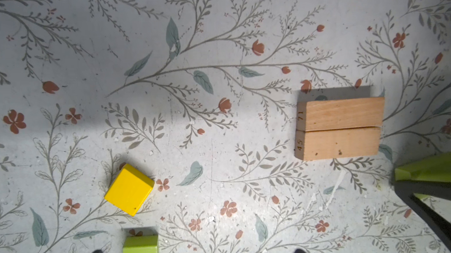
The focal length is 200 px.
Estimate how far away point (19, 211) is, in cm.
17.4
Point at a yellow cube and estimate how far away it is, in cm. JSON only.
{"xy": [130, 189], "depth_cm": 16.6}
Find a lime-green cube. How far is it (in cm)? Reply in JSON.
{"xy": [140, 246], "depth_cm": 17.7}
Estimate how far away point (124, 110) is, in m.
0.169
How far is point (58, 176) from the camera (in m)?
0.172
